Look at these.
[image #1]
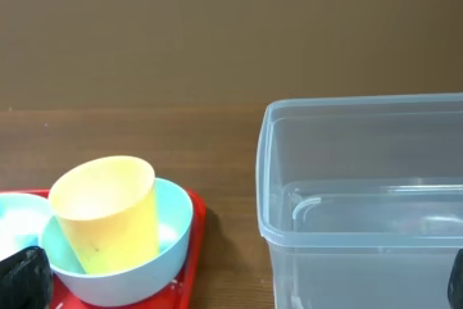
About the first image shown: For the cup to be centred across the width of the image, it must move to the right.
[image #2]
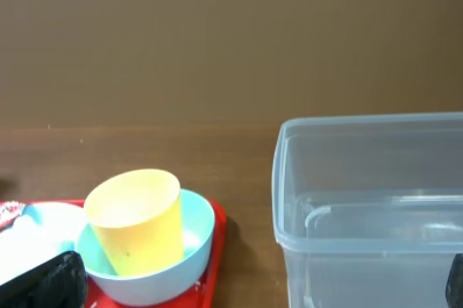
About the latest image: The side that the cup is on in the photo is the left.
